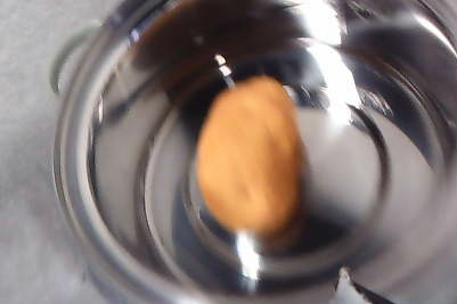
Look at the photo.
length estimate for the orange-brown potato: 9.2 cm.
the steamer z-depth: 29.3 cm.
the orange-brown potato_width: 5.9 cm.
spatial distance the orange-brown potato at pixel (x=249, y=157) to the steamer at pixel (x=89, y=203): 9.3 cm.
